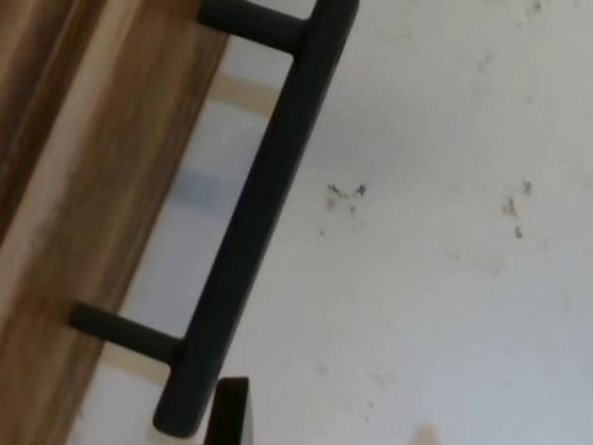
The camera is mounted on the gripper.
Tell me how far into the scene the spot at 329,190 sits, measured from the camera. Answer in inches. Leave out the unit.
15.2

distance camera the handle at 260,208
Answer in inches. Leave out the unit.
12.2

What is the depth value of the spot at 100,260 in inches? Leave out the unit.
12.6

